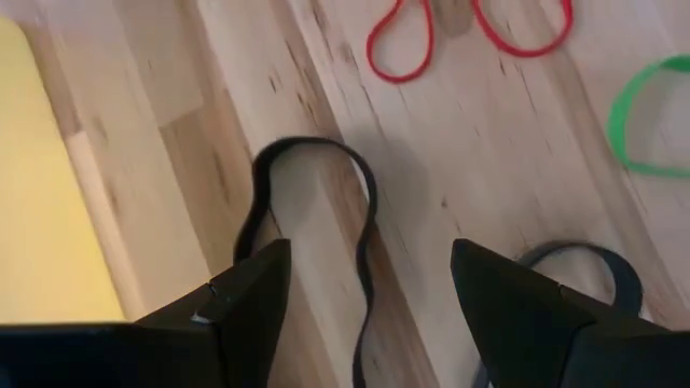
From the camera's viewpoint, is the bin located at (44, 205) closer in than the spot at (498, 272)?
No
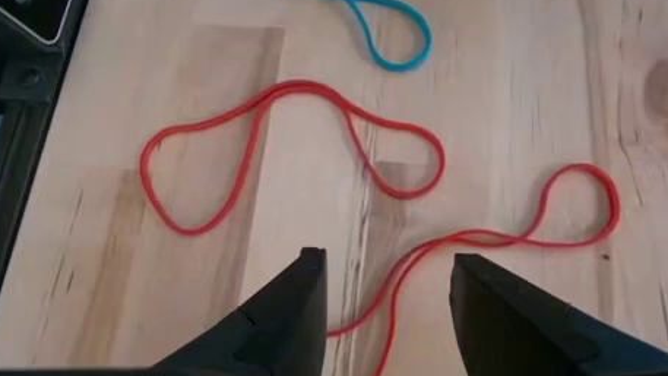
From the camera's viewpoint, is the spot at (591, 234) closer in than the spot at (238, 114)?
Yes
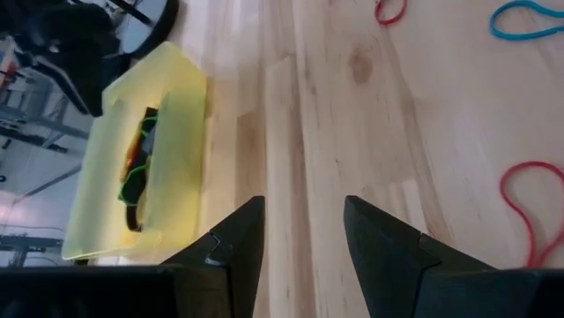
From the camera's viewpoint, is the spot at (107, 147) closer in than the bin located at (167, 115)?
No
